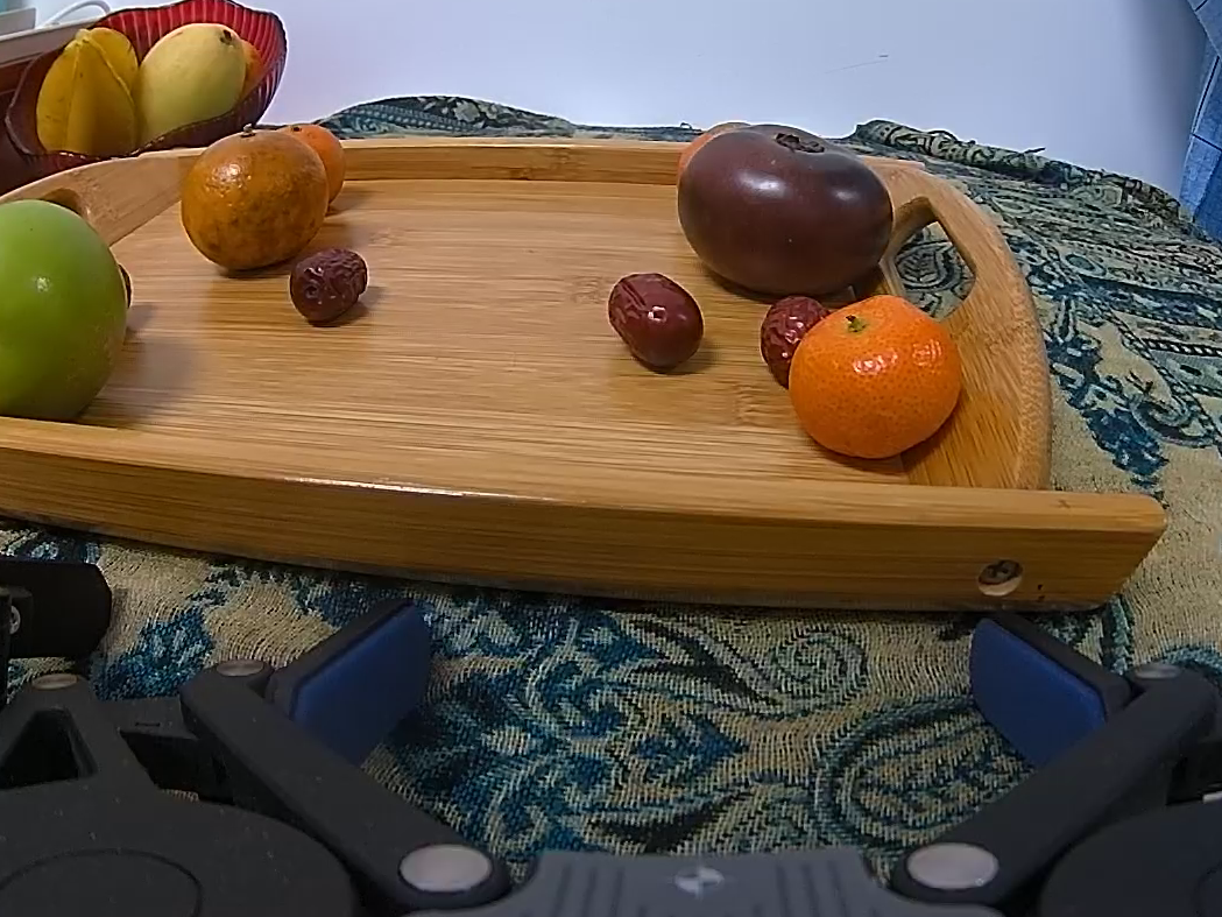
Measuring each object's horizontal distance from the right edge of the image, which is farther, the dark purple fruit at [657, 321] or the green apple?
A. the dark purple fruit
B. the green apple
B
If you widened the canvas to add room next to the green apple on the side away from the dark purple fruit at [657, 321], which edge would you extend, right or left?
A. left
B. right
A
